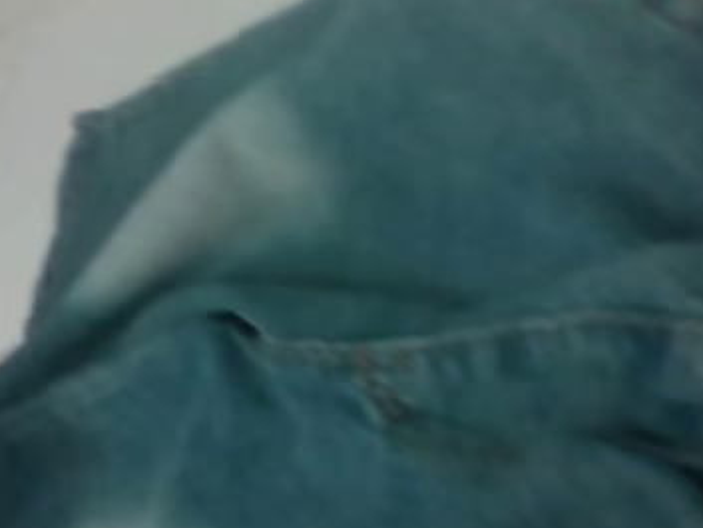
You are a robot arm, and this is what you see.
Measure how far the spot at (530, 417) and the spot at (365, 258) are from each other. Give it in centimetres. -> 10.0 centimetres
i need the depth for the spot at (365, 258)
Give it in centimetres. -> 40.8 centimetres
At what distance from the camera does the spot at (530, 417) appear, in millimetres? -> 330 millimetres
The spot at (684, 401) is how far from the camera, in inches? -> 11.8 inches
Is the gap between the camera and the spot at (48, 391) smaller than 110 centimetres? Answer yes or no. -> yes
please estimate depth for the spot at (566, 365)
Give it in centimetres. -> 32.4 centimetres
